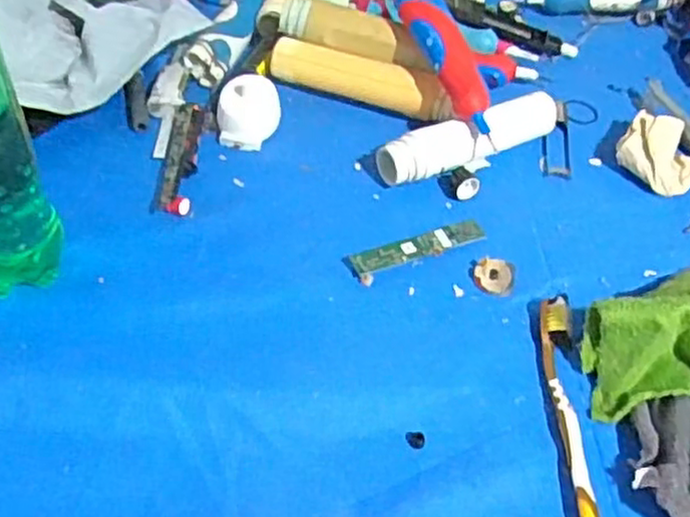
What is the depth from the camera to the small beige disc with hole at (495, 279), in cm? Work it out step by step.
Opposite edges: (472, 276), (514, 276)
Actual size across the line of sight ~ 2.7 cm
Size in pixels = 514 - 472 = 42 px
Focal length ~ 720 px
Distance from the camera = focal length * actual size / size in pixels = 720 * 2.7 / 42 = 46.3 cm
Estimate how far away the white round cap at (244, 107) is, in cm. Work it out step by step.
Opposite edges: (248, 73), (248, 151)
Actual size across the line of sight ~ 5.8 cm
Size in pixels = 151 - 73 = 78 px
Distance from the camera = focal length * actual size / size in pixels = 720 * 5.8 / 78 = 53.5 cm
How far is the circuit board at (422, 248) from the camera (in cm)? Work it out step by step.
Opposite edges: (353, 273), (476, 222)
Actual size across the line of sight ~ 8.8 cm
Size in pixels = sqrt((476 - 353)**2 + (273 - 222)**2) = 133 px
Distance from the camera = focal length * actual size / size in pixels = 720 * 8.8 / 133 = 47.6 cm
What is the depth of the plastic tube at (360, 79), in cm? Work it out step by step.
Opposite edges: (270, 57), (450, 103)
Actual size across the line of sight ~ 14.5 cm
Size in pixels = sqrt((450 - 270)**2 + (103 - 57)**2) = 186 px
Distance from the camera = focal length * actual size / size in pixels = 720 * 14.5 / 186 = 56.1 cm
